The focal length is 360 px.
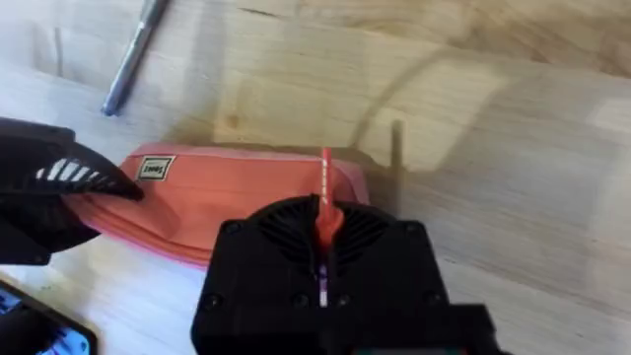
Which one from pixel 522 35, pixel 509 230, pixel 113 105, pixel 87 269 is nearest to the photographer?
pixel 522 35

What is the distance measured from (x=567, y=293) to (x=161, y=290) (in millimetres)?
353

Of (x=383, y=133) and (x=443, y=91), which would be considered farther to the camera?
(x=383, y=133)

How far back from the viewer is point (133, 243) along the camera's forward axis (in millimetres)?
227

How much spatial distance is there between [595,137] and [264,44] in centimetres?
22.3

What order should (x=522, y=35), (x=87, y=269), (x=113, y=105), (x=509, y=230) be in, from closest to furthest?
(x=522, y=35), (x=509, y=230), (x=113, y=105), (x=87, y=269)

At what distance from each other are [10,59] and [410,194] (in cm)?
42.3

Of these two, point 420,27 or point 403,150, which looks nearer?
point 420,27

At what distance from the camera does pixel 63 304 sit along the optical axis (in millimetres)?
436

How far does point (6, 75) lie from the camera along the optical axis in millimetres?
379

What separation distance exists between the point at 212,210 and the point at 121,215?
61 mm

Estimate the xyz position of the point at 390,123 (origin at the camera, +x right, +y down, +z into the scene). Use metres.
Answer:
(0.049, -0.034, 0.249)

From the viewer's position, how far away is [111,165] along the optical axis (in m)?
0.24

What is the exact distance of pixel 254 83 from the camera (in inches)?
10.98

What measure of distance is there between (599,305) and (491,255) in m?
0.07

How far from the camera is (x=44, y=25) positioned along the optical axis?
0.34m

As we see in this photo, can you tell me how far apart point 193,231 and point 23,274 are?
1.242ft

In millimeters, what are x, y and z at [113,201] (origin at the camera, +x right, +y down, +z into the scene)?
(-140, 20, 246)

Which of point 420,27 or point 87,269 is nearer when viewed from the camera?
point 420,27

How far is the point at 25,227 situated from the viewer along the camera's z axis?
0.23 m

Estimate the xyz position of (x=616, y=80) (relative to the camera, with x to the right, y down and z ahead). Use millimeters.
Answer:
(164, -51, 199)

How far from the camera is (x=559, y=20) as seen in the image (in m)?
0.20

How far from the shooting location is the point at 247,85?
28.1cm
